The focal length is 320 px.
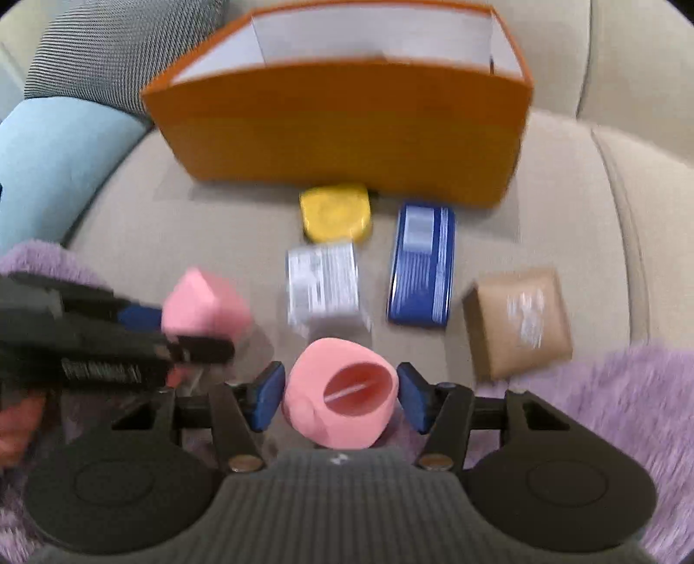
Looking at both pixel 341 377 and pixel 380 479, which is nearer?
pixel 380 479

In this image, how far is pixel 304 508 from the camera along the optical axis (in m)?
0.045

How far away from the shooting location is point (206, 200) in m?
0.285

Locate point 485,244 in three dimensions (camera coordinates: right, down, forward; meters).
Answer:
(0.105, -0.036, 0.219)

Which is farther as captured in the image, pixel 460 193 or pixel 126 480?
pixel 460 193

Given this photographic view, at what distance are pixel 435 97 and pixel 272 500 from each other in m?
0.187

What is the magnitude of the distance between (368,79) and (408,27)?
8.44 inches

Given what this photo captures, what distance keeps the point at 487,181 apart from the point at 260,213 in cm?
18.2

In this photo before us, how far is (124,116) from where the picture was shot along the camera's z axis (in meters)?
0.352

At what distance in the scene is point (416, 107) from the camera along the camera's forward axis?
0.159m

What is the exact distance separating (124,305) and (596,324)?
1.044 ft

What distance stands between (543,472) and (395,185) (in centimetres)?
21.2

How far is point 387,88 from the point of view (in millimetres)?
152

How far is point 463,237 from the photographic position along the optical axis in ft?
0.735

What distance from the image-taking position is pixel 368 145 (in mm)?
197

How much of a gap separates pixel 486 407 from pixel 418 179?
0.570ft

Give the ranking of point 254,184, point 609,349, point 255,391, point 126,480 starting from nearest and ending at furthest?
1. point 126,480
2. point 255,391
3. point 609,349
4. point 254,184

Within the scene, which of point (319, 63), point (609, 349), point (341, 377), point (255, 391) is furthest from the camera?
point (609, 349)

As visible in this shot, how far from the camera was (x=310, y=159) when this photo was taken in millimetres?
224

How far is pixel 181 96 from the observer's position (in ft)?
0.603

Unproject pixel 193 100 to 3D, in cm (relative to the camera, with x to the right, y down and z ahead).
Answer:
(-10.7, -14.0, 18.7)

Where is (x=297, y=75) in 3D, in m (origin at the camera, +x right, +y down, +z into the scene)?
(-0.026, -0.127, 0.157)

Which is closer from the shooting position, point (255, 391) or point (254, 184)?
point (255, 391)
